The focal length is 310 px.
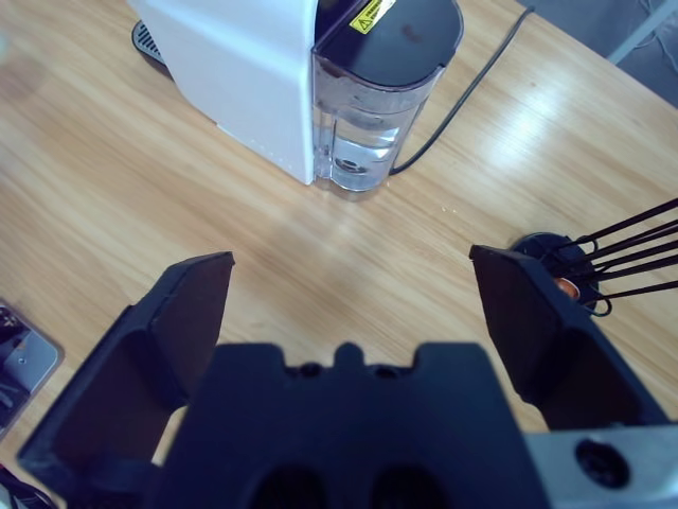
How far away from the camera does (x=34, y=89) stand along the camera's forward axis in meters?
0.34

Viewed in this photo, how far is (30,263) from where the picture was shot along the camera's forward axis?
0.30m

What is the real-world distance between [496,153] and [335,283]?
257 mm

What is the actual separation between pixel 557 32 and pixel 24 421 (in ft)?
2.56

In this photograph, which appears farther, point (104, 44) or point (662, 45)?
point (662, 45)

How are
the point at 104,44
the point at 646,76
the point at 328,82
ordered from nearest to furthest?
1. the point at 328,82
2. the point at 104,44
3. the point at 646,76

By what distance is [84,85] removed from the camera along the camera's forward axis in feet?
1.15

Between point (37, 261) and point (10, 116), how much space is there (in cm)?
18.1

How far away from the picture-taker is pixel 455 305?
0.34 metres

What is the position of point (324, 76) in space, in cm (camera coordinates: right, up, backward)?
(-1.5, 12.2, -19.9)

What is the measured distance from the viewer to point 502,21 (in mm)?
435

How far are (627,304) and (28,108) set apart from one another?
715 millimetres

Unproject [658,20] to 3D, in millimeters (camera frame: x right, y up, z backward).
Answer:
(1174, 940, -1095)

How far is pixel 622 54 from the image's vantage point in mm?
1268

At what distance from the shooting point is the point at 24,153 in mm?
325

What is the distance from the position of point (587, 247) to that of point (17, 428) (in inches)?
24.03

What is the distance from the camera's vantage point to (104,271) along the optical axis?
1.007ft

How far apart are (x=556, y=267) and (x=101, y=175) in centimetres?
49.2

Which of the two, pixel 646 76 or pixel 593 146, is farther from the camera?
pixel 646 76

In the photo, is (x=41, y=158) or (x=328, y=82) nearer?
(x=328, y=82)

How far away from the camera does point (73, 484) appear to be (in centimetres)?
4.9

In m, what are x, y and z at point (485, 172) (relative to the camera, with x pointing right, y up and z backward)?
(0.165, 0.116, -0.377)

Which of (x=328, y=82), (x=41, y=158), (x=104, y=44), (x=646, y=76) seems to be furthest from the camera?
(x=646, y=76)
